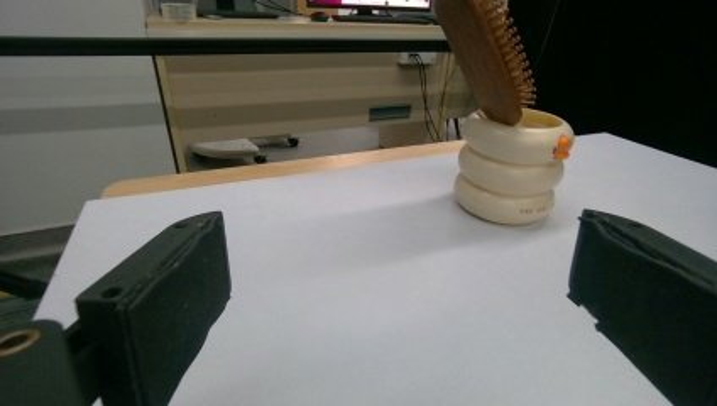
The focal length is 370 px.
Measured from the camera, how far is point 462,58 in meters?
0.319

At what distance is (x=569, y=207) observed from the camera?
16.18 inches

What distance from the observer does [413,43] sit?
4.017 feet

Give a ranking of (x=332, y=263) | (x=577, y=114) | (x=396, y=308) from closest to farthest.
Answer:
(x=396, y=308) < (x=332, y=263) < (x=577, y=114)

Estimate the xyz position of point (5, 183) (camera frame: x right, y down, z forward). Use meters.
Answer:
(-1.144, -0.063, 1.180)

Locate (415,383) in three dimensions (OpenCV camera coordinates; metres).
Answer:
(0.032, 0.104, 0.211)

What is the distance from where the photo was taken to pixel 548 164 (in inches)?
13.33

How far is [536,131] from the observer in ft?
1.071

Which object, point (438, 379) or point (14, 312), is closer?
point (438, 379)

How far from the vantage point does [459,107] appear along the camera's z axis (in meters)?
1.799

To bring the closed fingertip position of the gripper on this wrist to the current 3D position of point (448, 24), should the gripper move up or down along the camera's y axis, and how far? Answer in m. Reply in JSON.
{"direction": "up", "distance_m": 0.156}

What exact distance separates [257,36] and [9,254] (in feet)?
3.778

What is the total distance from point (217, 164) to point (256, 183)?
1673 millimetres

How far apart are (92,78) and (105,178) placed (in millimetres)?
341

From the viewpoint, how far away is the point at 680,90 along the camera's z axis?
118.4 cm

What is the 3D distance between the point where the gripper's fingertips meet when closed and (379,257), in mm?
206

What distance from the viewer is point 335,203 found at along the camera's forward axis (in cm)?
39.8

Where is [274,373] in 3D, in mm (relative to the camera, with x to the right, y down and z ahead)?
(-49, 99, 213)

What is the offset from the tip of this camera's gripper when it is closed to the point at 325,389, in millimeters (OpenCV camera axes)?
(-29, 97, 91)

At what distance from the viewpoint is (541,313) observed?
0.264 metres

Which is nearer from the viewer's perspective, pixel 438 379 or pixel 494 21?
pixel 438 379

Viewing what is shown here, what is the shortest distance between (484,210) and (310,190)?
0.627 feet

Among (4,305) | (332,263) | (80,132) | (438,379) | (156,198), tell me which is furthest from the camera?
(80,132)

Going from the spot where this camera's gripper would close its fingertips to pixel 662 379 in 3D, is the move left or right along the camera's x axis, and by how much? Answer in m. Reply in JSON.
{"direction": "right", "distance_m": 0.047}

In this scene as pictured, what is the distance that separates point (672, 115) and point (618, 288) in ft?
5.049

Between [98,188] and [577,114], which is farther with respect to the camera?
[577,114]

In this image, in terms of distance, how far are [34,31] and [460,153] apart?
1326 mm
